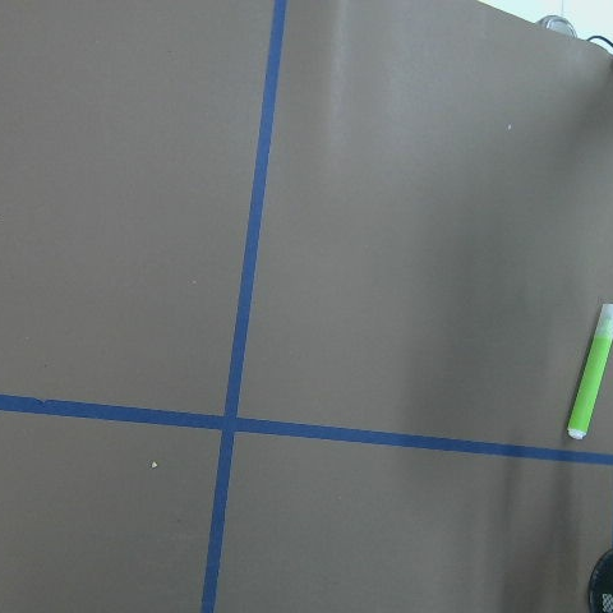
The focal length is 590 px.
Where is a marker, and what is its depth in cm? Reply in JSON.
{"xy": [609, 313], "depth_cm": 56.1}
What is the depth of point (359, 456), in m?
0.471
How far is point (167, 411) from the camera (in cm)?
42.2
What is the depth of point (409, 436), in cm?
48.8
